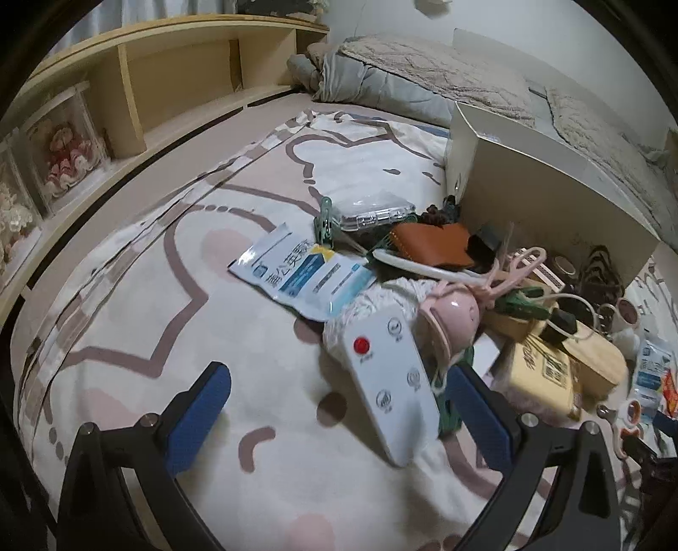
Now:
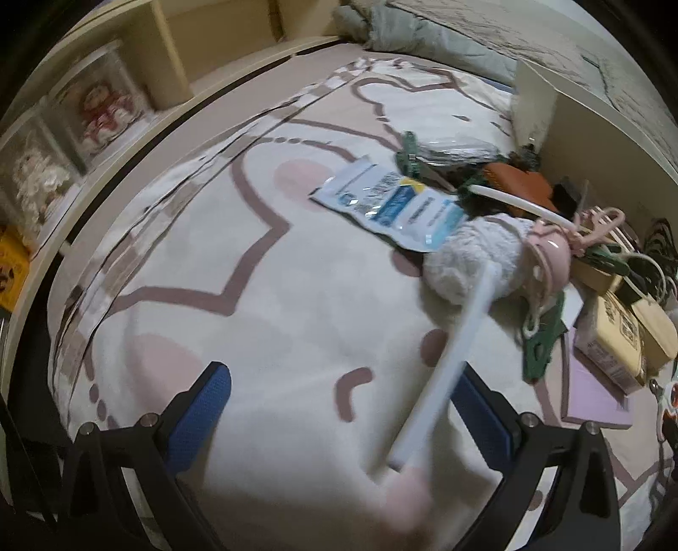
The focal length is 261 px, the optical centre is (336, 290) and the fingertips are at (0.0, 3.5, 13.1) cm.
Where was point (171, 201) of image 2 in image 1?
[113, 267]
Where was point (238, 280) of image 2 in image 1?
[164, 347]
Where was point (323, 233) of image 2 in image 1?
[236, 304]
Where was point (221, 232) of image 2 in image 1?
[152, 301]
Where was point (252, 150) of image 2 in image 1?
[185, 219]
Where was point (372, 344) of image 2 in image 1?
[274, 406]
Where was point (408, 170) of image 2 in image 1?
[322, 236]
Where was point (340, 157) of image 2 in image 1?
[260, 227]
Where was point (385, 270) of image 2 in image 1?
[288, 339]
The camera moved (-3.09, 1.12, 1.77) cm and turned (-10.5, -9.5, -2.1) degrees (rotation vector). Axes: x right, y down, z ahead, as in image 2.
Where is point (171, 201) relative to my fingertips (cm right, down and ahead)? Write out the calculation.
Same point in image 1: (113, 267)
Lens distortion: too large to triangulate
Depth by eye ≈ 16.5 cm
Right of the camera ≈ -12.8 cm
Down from the camera ≈ -6.9 cm
Offset = (right, down, depth) - fingertips = (-12.8, -6.9, 16.5) - (0.0, 3.5, 13.1) = (-12.8, -10.4, 3.4) cm
If I closed now, would that point be between the fingertips? no
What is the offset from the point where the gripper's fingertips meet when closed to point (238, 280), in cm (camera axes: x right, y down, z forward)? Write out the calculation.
Same point in image 1: (164, 347)
Lens distortion: too large to triangulate
Depth by eye ≈ 14.0 cm
Right of the camera ≈ -5.6 cm
Down from the camera ≈ -0.6 cm
Offset = (right, down, depth) - fingertips = (-5.6, -0.6, 14.0) - (0.0, 3.5, 13.1) = (-5.6, -4.1, 0.9) cm
If I closed now, would that point be between the fingertips? no
